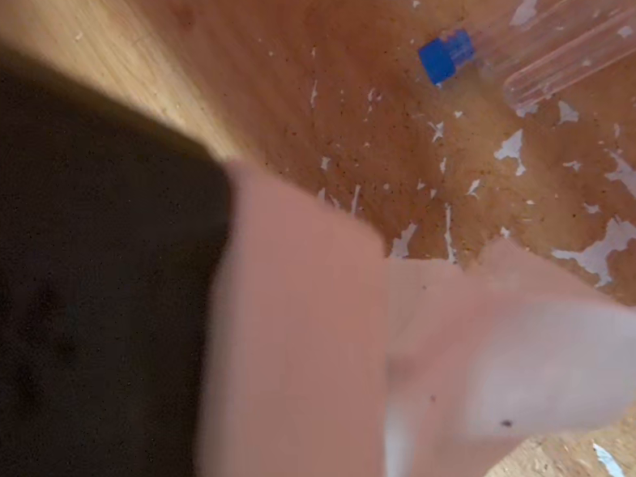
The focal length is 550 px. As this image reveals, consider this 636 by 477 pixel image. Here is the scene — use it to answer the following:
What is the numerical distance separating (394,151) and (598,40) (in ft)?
0.295

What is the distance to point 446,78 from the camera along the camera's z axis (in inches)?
8.65

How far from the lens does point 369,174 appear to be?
0.239 metres

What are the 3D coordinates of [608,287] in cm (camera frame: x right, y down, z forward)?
(10.8, 1.6, 19.1)

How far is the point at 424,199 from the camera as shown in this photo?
0.743ft

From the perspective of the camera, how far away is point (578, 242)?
0.197 metres

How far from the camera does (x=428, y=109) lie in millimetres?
229

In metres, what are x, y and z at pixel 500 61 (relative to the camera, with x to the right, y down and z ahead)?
(0.075, -0.068, 0.212)

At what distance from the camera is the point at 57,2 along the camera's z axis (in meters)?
0.340

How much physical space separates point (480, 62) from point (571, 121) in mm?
43

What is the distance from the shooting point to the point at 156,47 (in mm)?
301

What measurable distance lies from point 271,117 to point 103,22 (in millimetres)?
129

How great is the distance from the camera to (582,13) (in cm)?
19.9

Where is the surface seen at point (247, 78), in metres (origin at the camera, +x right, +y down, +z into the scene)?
(-0.033, -0.075, 0.273)

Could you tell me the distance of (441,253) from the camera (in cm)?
22.1
